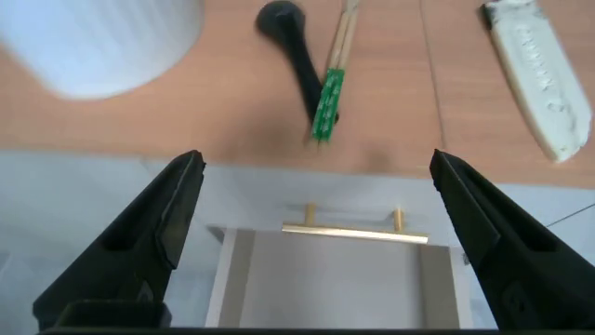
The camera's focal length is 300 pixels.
**Question:** Give a pixel on a spoon, and its distance along the optical axis in centimetres.
**Answer:** (x=296, y=58), 26.4 cm

**Question:** Length of the straight line joining the point at (x=370, y=278) and the point at (x=467, y=107)?
**Answer:** In the real scene, the point at (x=370, y=278) and the point at (x=467, y=107) are separated by 42.2 cm, point to point.

**Question:** I'd like the distance from the camera to the chopsticks.
**Answer:** The depth of the chopsticks is 25.0 cm.

